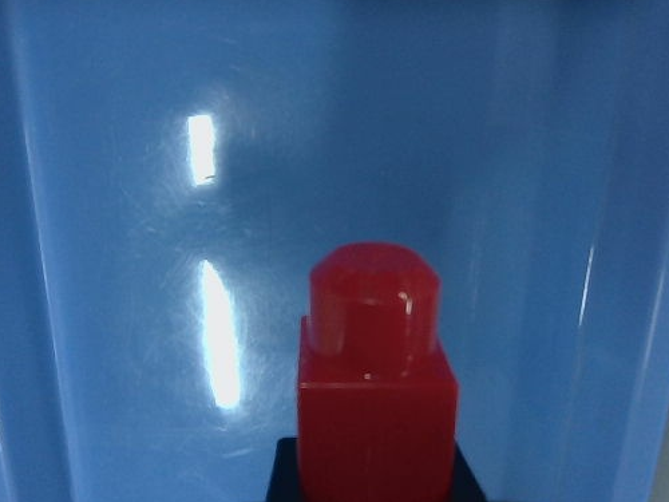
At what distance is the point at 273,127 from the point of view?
0.211 meters

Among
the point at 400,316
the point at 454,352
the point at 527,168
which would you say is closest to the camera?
the point at 400,316

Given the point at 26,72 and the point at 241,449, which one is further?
the point at 241,449

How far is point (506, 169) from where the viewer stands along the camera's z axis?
8.70 inches

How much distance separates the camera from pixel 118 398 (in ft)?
0.781

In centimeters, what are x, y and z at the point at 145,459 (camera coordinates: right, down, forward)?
(-7.6, 8.4, 24.8)

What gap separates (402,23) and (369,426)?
0.140 meters

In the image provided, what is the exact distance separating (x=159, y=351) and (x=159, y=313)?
15 millimetres

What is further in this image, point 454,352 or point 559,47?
point 454,352

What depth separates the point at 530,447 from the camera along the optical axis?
0.260 metres

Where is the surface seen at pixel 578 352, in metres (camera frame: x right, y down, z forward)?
(0.096, 0.040, 0.248)

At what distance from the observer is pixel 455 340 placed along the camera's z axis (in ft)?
0.792

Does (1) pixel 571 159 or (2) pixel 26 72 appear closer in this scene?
(2) pixel 26 72

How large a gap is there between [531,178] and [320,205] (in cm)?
7.6

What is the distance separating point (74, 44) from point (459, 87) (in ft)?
0.417

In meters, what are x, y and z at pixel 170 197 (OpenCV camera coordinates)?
(-0.057, -0.019, 0.215)

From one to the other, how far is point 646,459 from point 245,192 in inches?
7.28

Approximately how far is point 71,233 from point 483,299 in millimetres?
153

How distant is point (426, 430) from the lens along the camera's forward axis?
113 mm

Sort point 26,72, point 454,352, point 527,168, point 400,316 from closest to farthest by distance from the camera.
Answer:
1. point 400,316
2. point 26,72
3. point 527,168
4. point 454,352

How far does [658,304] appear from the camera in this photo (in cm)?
22.3

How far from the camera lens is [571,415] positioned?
25.6 centimetres

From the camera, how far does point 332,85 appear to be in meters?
0.208
